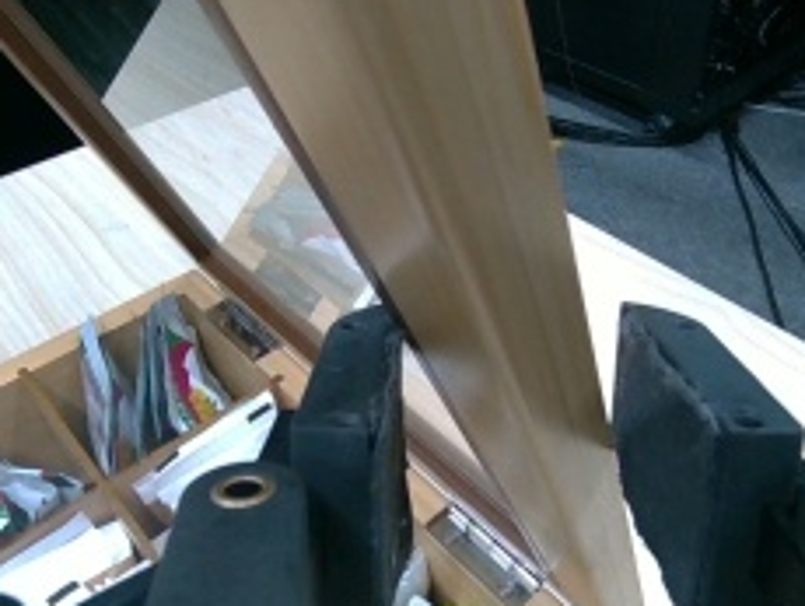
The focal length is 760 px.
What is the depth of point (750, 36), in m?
1.793
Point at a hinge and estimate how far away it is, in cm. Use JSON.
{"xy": [467, 541], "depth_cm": 23.7}
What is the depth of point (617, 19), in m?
1.620
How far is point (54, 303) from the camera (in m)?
0.426
